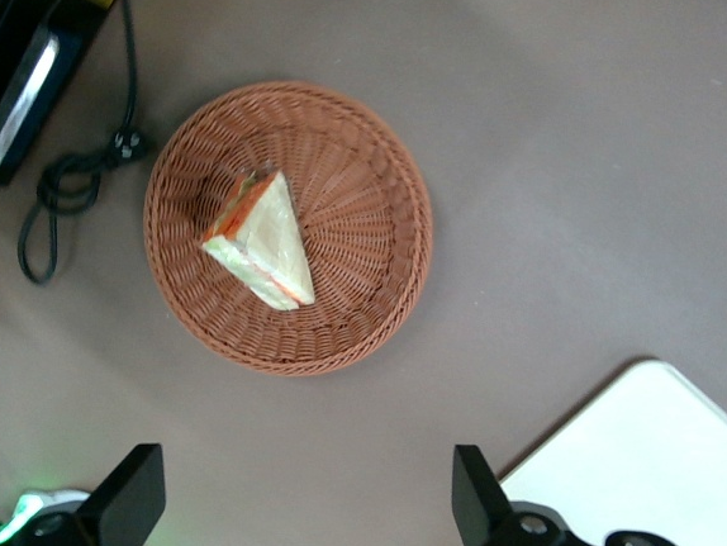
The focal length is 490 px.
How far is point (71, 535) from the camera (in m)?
0.101
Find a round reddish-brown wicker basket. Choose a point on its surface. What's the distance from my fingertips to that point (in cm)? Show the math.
Where the fingertips would meet: at (312, 451), depth ≈ 16.3 cm
Round reddish-brown wicker basket: at (359, 300), depth ≈ 53.9 cm
Ahead = object depth - fingertip depth = 53.9 - 16.3 = 37.6 cm
Right of the fingertips ≈ 2.3 cm
Down from the fingertips ≈ -4.5 cm
Total distance = √(ahead² + right² + down²) = √(37.6² + 2.3² + (-4.5)²) = 37.9 cm
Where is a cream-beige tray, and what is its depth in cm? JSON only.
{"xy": [650, 454], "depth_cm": 56.5}
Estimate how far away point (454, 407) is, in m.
0.578
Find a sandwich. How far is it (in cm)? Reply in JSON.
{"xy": [264, 237], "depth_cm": 44.6}
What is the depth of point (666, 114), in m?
0.476
